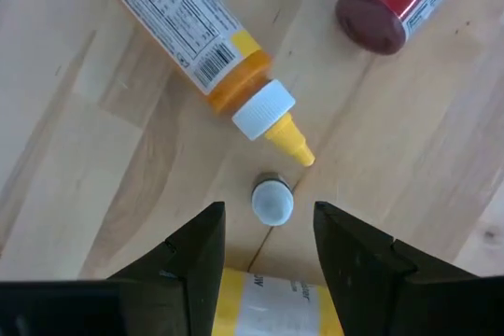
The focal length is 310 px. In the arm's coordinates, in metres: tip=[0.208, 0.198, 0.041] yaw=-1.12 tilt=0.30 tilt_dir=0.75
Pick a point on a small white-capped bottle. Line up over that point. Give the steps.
Small white-capped bottle: pixel (273, 200)
Where the gripper would land: (276, 212)
Error right in the picture ≈ -0.001 m
Error up in the picture ≈ 0.005 m
Picture right, in the arm's axes = (cos(yaw), sin(yaw)) = (cos(-1.12), sin(-1.12)) = (0.436, -0.900)
Picture up, in the arm's axes = (-sin(yaw), cos(yaw)) = (0.900, 0.436)
Move = error right × picture right + error up × picture up = -0.001 × (0.436, -0.900) + 0.005 × (0.900, 0.436) = (0.004, 0.003) m
New position = tip + move = (0.208, 0.198) + (0.004, 0.003) = (0.212, 0.201) m
Distance to move = √(0.004² + 0.003²) = 0.005 m
Lined up already (within 0.02 m)? 0.005 < 0.02, so yes
